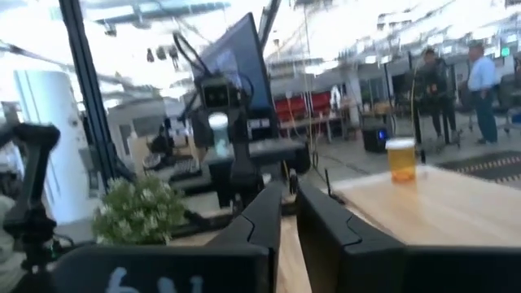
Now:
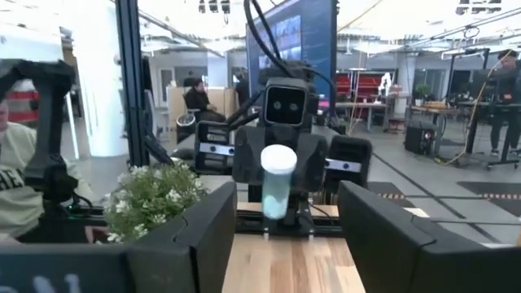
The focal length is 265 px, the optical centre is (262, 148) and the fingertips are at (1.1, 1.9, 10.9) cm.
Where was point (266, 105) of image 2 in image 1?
[204, 99]
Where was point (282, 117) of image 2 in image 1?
[217, 103]
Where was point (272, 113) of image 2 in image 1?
[209, 103]
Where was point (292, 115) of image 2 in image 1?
[223, 101]
